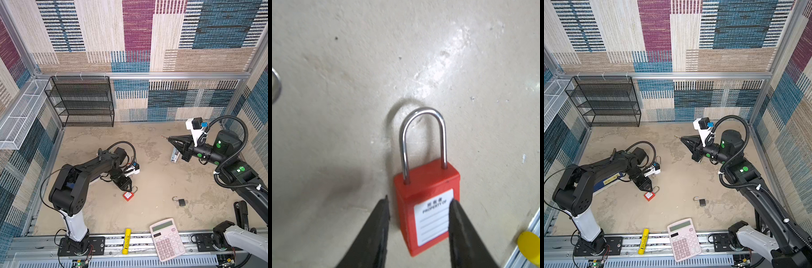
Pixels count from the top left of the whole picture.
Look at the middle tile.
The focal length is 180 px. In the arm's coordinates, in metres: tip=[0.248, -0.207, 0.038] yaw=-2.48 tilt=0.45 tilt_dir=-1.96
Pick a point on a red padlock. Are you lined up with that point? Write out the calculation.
Red padlock: at (427, 202)
Where the gripper would land: (411, 199)
Gap right in the image: about 0.010 m
Gap up in the image: about -0.004 m
Image right, in the arm's axes = (cos(yaw), sin(yaw)) = (cos(-2.48), sin(-2.48)) = (-0.789, -0.614)
Image up, in the arm's axes = (-sin(yaw), cos(yaw)) = (0.614, -0.789)
Move = gap right * image right + gap up * image up = 0.010 * (-0.789, -0.614) + (-0.004) * (0.614, -0.789) = (-0.010, -0.003) m
Target = tip + move = (0.248, -0.207) + (-0.010, -0.003) = (0.238, -0.210) m
Length of the move = sqrt((-0.010)^2 + (-0.003)^2) = 0.010 m
Lined up (within 0.02 m)? 0.010 < 0.02, so yes
